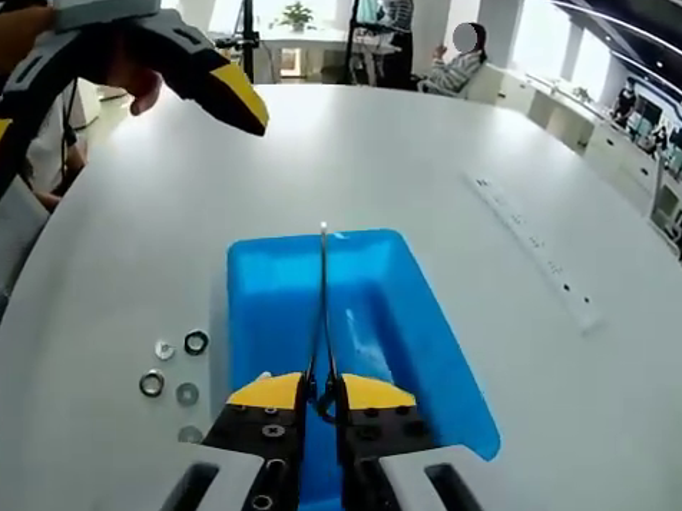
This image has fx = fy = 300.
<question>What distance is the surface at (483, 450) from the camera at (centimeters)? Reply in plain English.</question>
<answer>Around 12 centimeters.</answer>
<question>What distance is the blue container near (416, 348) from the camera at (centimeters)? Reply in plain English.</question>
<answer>Around 19 centimeters.</answer>
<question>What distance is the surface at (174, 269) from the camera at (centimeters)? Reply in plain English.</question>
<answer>Around 23 centimeters.</answer>
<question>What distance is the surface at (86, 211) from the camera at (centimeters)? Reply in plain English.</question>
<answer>Around 26 centimeters.</answer>
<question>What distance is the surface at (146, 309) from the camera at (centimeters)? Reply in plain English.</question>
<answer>Around 20 centimeters.</answer>
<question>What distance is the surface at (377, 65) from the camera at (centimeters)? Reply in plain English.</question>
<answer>Around 200 centimeters.</answer>
